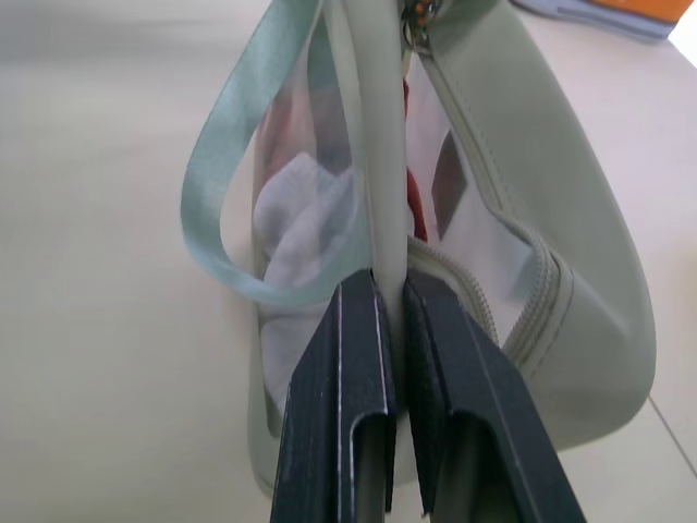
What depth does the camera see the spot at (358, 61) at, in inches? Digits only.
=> 3.8
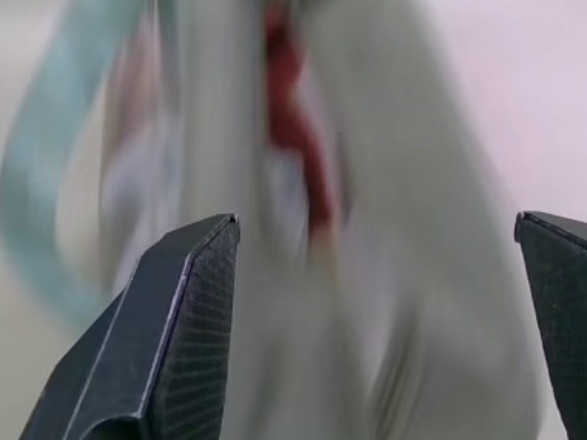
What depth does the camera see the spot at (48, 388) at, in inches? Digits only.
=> 2.5
